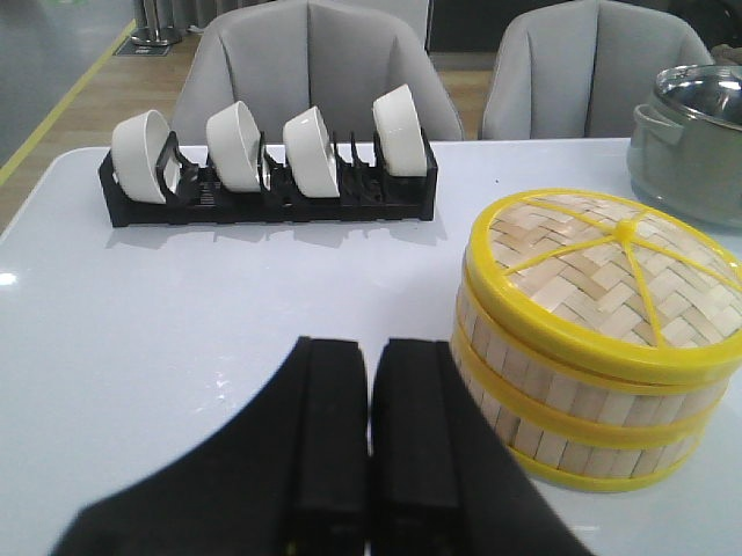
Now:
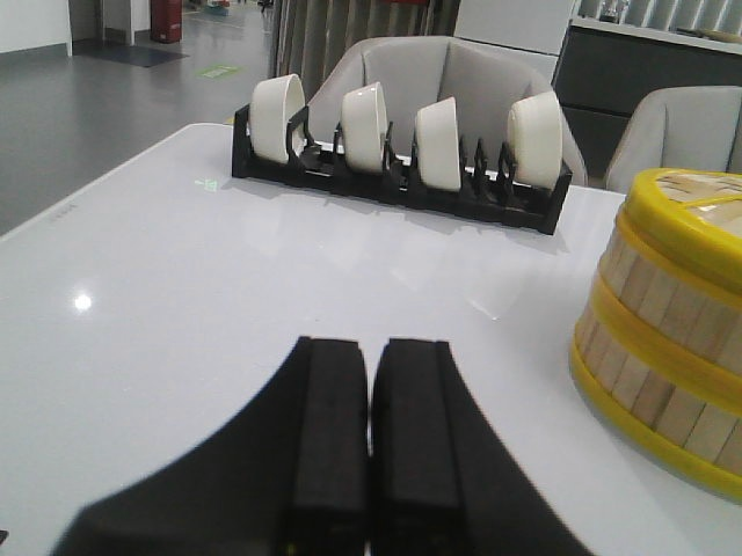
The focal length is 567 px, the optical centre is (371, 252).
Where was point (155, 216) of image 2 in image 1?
[46, 308]
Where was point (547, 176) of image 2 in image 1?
[417, 169]
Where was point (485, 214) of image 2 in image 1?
[368, 214]
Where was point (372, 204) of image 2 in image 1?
[260, 226]
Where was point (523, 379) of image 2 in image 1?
hidden
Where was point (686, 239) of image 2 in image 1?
[508, 312]
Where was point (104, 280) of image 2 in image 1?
[15, 411]
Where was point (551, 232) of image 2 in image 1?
[430, 217]
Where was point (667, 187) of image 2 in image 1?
[497, 241]
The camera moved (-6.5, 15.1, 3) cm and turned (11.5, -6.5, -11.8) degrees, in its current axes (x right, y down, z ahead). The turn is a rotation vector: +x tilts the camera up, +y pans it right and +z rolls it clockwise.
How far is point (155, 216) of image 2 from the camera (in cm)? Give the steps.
In image 1: (46, 308)
Lens distortion: small
Corrected for the turn = (46, 308) rotated by (-11.5, 6.5, 11.8) degrees = (103, 359)
Shift in y = 359 - 216 = 143 px
Pixels from centre = 359 - 252 = 107 px
Depth = (focal length · move down - pixels from centre · move ahead) / shift = (567 · 15.1 - 107 · 3) / 143 = (8561.7 - 321) / 143 = 8240.7 / 143 = 57.6 cm
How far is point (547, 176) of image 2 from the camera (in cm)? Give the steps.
In image 1: (417, 169)
Lens distortion: small
Corrected for the turn = (417, 169) rotated by (-11.5, 6.5, 11.8) degrees = (486, 300)
Shift in y = 300 - 176 = 124 px
Pixels from centre = 300 - 252 = 48 px
Depth = (focal length · move down - pixels from centre · move ahead) / shift = (567 · 15.1 - 48 · 3) / 124 = (8561.7 - 144) / 124 = 8417.7 / 124 = 67.9 cm
